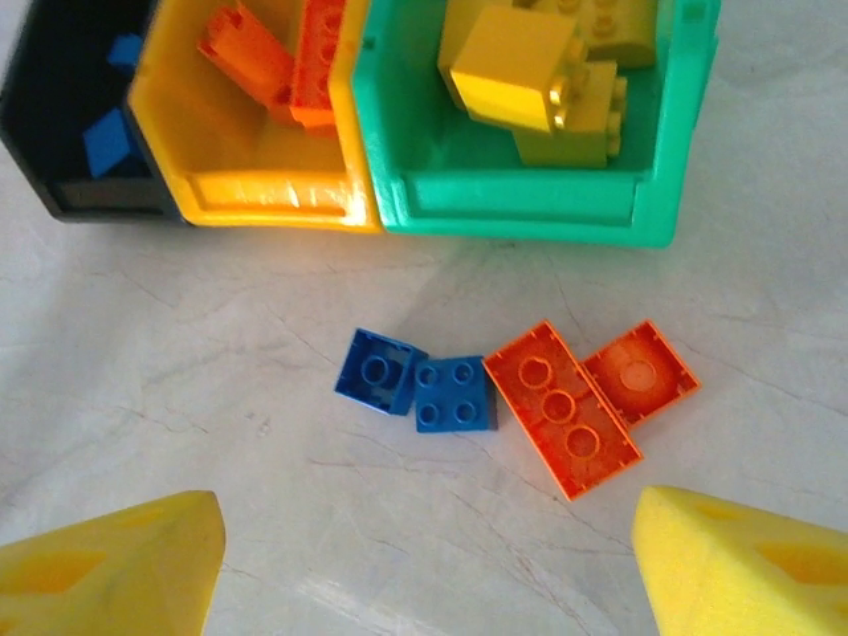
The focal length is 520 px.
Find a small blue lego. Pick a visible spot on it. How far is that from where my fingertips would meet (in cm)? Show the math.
Where the fingertips would meet: at (426, 516), depth: about 9.3 cm
Small blue lego: at (125, 53), depth: about 33.5 cm
Ahead = object depth - fingertip depth = 33.5 - 9.3 = 24.2 cm
Right of the fingertips: about -19.2 cm
Down from the fingertips: about -20.8 cm
Straight-line distance = sqrt(ahead^2 + right^2 + down^2) = sqrt(24.2^2 + (-19.2)^2 + (-20.8)^2) = 37.2 cm
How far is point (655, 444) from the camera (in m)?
0.205
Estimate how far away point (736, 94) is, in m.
0.223
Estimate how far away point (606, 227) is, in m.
0.197
